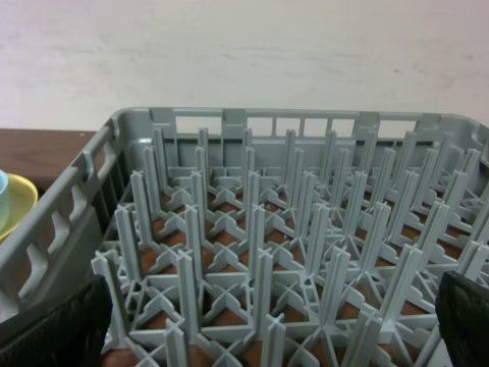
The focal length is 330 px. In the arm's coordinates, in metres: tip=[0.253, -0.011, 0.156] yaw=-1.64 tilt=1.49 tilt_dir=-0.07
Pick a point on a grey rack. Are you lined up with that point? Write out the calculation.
Grey rack: at (280, 255)
Going straight down, the gripper lands: below the image
Offset right in the image ~ 0.017 m
Offset up in the image ~ 0.185 m
Image right, in the arm's axes = (cos(yaw), sin(yaw)) = (cos(-1.64), sin(-1.64)) = (-0.069, -0.998)
Image up, in the arm's axes = (-sin(yaw), cos(yaw)) = (0.998, -0.069)
Move = offset right * image right + offset up * image up = 0.017 * (-0.069, -0.998) + 0.185 * (0.998, -0.069) = (0.183, -0.030) m
Target = tip + move = (0.253, -0.011) + (0.183, -0.030) = (0.436, -0.041) m
Distance to move = sqrt(0.183**2 + (-0.030)**2) = 0.185 m
Lined up (within 0.02 m)? 0.185 >= 0.02, so no
